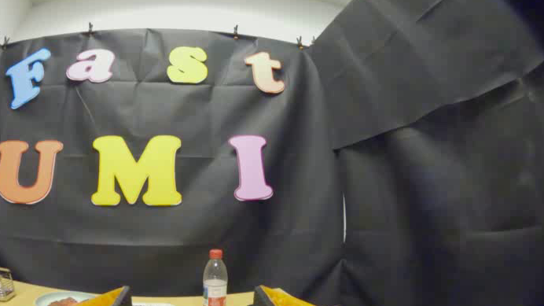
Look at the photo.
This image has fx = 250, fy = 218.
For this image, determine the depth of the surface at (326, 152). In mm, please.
Close to 1191 millimeters.
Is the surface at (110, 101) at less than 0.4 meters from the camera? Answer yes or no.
No.
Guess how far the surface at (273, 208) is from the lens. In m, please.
Looks like 1.071 meters.
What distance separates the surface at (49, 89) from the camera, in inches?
31.0 inches, roughly.
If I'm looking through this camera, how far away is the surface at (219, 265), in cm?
That's 56.3 centimeters.
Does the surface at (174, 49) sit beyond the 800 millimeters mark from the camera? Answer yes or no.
Yes.
